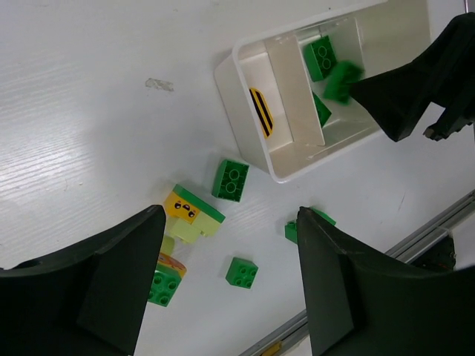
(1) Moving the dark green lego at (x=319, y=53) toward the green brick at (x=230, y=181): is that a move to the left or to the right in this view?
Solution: left
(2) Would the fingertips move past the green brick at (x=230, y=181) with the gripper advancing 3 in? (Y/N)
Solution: N
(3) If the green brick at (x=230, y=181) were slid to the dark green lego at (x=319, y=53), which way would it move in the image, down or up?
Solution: up
